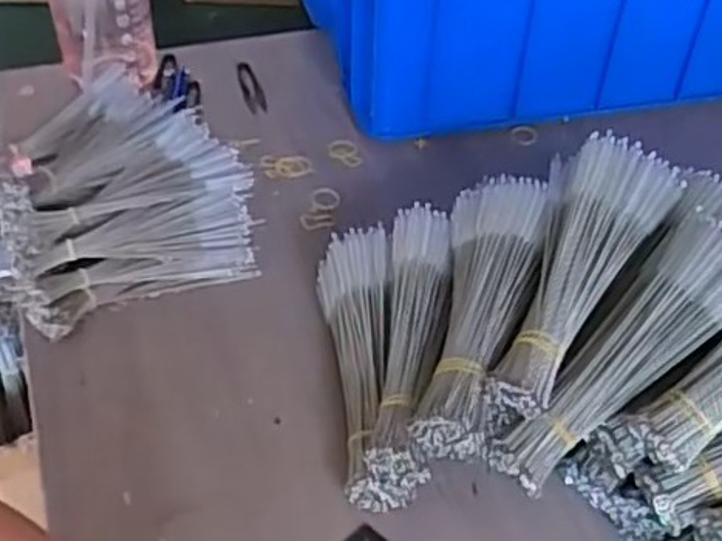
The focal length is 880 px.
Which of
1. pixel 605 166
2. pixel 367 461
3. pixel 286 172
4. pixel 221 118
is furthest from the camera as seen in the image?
pixel 221 118

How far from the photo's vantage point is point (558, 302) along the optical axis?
66.0cm

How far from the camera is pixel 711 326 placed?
62.1cm

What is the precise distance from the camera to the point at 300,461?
71.3 centimetres

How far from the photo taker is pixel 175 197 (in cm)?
83.6

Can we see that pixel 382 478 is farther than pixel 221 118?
No

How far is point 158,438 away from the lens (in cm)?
72.6

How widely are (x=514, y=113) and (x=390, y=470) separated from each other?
59.5 cm

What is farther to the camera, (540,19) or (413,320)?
(540,19)

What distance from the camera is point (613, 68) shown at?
3.511ft

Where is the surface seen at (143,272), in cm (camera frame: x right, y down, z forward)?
(-20.3, 0.2, 83.5)

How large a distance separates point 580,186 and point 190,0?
2352 millimetres

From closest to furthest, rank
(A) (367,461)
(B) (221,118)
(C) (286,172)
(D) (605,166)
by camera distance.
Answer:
(A) (367,461) < (D) (605,166) < (C) (286,172) < (B) (221,118)

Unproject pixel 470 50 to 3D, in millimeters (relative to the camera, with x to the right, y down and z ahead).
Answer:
(128, -257, 1029)

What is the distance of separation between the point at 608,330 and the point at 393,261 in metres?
0.191

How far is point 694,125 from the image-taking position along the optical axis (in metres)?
1.097

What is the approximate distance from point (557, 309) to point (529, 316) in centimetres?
2.4

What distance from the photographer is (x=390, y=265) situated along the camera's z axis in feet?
2.462

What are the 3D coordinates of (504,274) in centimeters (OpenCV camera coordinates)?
(11.4, 0.3, 70.0)

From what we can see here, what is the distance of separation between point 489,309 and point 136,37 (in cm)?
61.5

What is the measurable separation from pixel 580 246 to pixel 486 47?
0.420 meters

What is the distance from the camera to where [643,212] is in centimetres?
69.2
